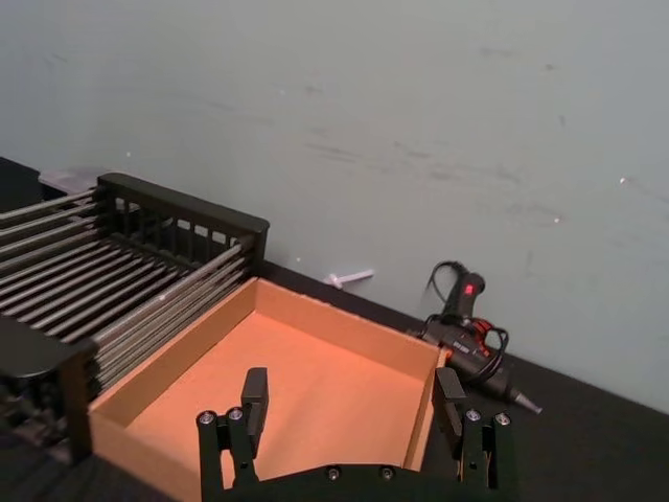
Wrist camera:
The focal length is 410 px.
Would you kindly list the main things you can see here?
I can see an open box, a black rack with metal rods, a corded tool with a pointed tip, a small white object, a pale wall and the black gripper fingers.
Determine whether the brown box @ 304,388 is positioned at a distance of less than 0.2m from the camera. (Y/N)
N.
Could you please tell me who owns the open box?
I'm sorry, but I can't tell from the photo who owns the box.
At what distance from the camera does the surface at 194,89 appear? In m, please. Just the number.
0.515
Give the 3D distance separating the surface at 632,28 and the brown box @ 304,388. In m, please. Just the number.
0.399
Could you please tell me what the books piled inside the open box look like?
There are actually no books visible in the box, as the part of it in view looks empty.
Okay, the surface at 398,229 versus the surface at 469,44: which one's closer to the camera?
surface at 469,44
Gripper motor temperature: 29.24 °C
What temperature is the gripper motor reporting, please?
It reports 29.24 °C.
